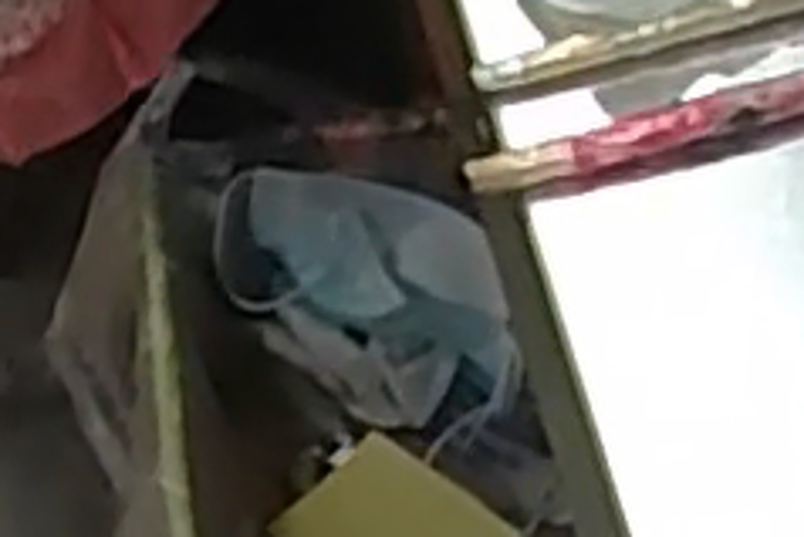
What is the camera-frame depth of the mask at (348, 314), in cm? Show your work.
Edge pixels: (225, 296), (505, 296)
True size across the view ≈ 13.5 cm
Size in pixels = 505 − 225 = 280 px
Focal length ≈ 1920 px
Distance = focal length × true size ÷ size in pixels = 1920 × 13.5 ÷ 280 = 92.6 cm
